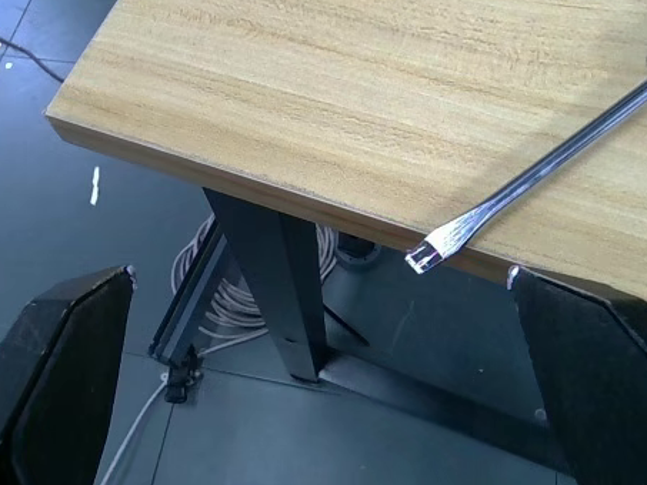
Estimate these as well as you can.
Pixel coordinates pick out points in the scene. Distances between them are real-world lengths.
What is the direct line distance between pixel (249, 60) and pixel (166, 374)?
67.1 cm
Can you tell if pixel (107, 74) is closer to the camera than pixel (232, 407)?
yes
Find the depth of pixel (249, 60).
21.4 cm
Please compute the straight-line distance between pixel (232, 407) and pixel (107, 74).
64.1 cm
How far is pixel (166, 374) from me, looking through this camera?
79.8 cm
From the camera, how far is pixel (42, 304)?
7.7 cm
